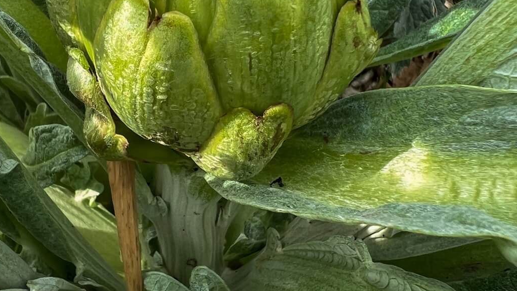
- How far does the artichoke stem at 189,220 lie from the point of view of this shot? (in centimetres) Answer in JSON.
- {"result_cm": 43.3}
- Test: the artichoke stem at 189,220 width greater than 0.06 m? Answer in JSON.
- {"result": false}
